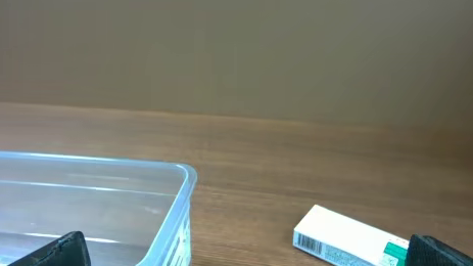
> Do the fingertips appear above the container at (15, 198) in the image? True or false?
False.
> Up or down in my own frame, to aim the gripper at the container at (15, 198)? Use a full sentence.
In the gripper's own frame, pointing straight at the container at (15, 198) requires the gripper to move down.
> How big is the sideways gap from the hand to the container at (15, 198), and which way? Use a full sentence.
The arm's lateral step to align the jaws with the container is 9.6 inches to the left.
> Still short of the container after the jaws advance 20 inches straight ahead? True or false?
False.
